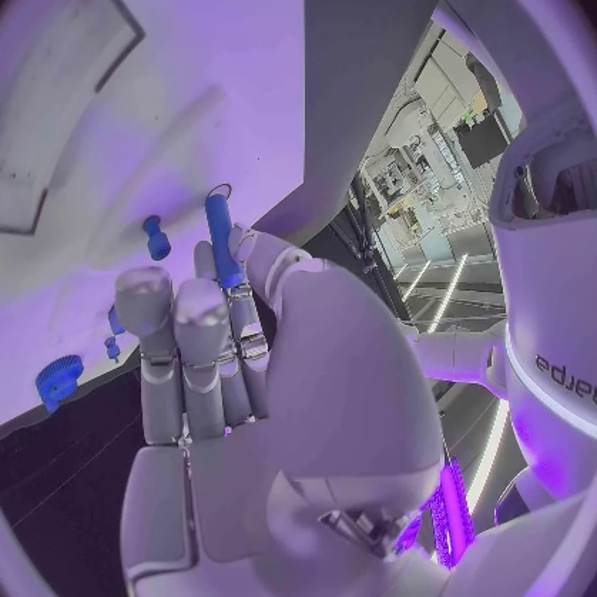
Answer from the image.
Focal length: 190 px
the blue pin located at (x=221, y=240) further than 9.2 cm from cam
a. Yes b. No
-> a
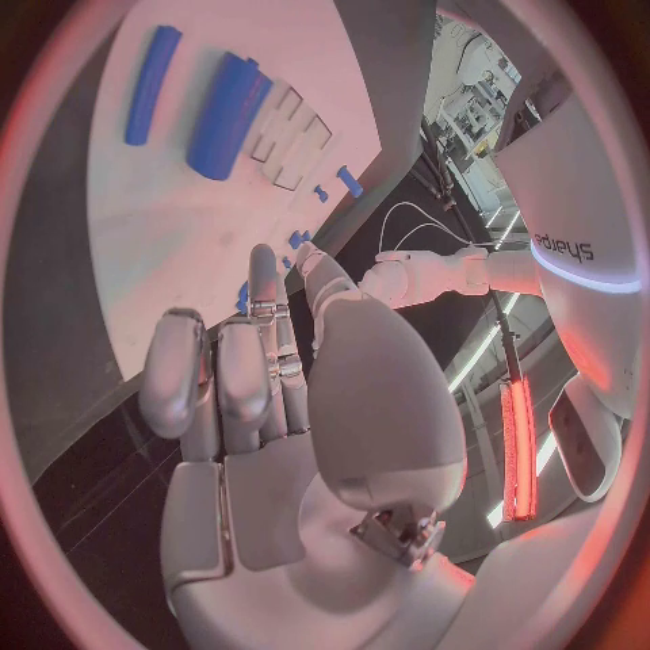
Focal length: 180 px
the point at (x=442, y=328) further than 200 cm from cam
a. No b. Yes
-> a
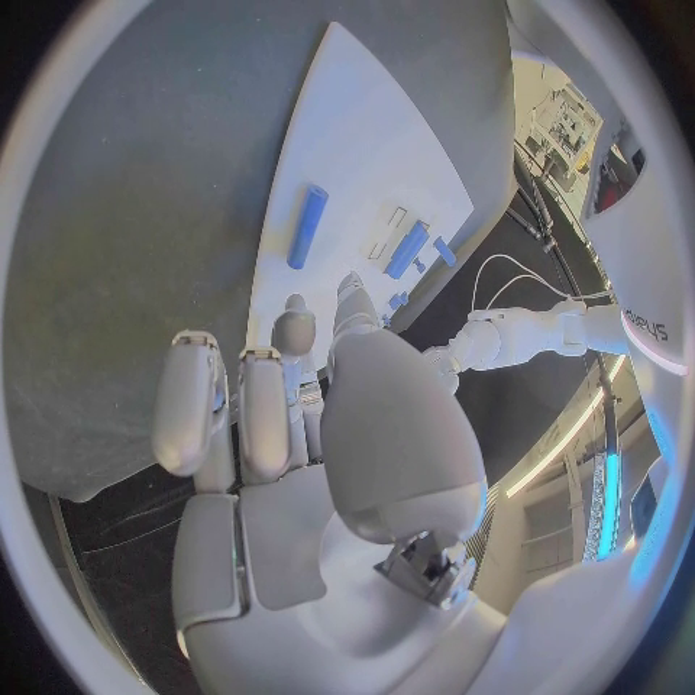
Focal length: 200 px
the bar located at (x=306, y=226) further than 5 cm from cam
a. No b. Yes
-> b
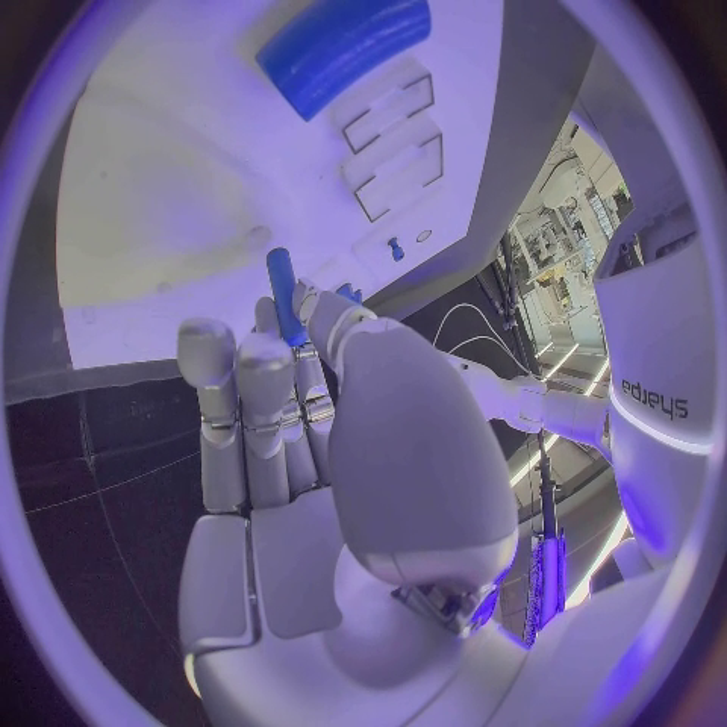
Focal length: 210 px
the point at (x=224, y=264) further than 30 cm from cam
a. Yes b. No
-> b
